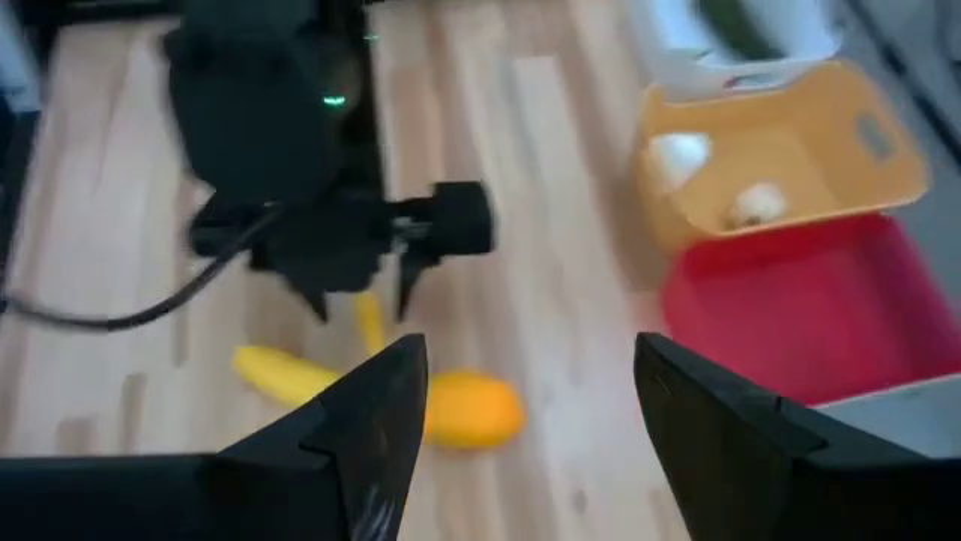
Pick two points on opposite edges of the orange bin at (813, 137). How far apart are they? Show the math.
Physical size: about 21.1 cm
Edges: (637, 175), (899, 120)
Size in pixels = sqrt((899 - 637)^2 + (175 - 120)^2) = 268 px
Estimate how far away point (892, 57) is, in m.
1.676
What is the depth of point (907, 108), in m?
1.584
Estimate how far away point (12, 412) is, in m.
0.352
